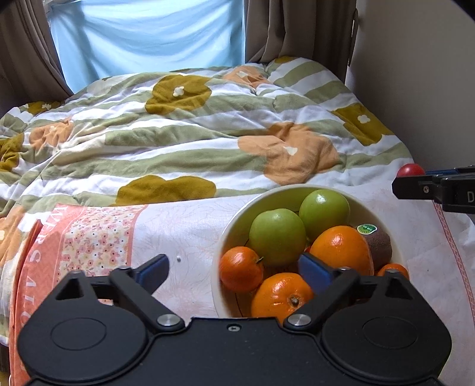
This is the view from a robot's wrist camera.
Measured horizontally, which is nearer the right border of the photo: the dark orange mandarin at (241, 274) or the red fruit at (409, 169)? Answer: the red fruit
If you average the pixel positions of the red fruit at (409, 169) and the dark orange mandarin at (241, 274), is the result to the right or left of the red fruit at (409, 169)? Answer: left
